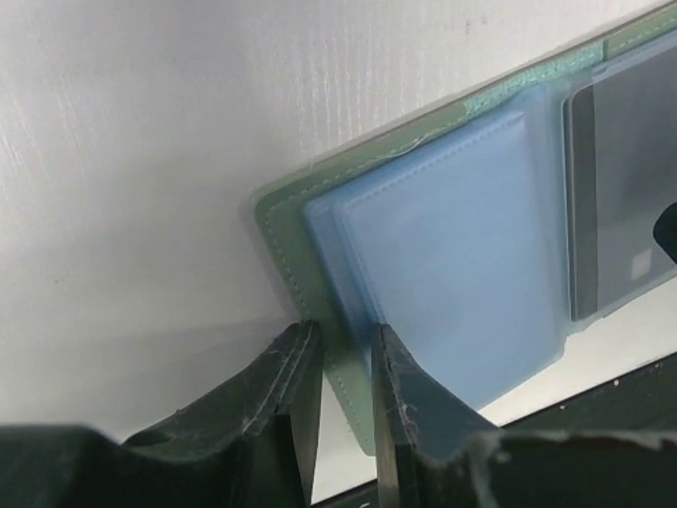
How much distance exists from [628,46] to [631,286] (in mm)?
85

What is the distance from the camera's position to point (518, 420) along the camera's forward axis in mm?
216

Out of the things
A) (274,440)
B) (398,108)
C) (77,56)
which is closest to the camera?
(274,440)

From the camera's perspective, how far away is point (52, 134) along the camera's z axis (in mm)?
105

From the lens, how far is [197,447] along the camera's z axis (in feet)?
0.216

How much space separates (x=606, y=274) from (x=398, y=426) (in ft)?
0.441

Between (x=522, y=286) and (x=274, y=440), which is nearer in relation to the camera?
(x=274, y=440)

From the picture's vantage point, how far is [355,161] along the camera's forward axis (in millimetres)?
130

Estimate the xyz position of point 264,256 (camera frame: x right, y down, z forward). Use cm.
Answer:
(-1.8, 0.1, 13.4)

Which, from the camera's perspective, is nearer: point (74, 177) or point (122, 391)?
point (74, 177)

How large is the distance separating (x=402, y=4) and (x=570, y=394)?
0.567 ft

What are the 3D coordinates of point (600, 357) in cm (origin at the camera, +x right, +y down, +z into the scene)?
(10.7, 4.2, 21.6)

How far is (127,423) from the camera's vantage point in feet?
0.465

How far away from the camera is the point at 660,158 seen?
0.537 feet

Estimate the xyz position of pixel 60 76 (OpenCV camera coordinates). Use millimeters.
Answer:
(-50, -32, 101)

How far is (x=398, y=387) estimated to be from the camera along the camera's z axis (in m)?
0.093

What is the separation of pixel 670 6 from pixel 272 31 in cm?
11.2

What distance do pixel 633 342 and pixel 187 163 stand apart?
0.194m

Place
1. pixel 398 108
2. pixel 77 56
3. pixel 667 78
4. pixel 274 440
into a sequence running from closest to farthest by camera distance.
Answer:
pixel 274 440, pixel 77 56, pixel 398 108, pixel 667 78

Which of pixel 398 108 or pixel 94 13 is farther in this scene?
pixel 398 108

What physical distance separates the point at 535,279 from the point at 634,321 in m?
0.077

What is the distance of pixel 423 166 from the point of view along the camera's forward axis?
13.3 centimetres

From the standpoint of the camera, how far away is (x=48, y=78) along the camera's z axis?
10.1 cm
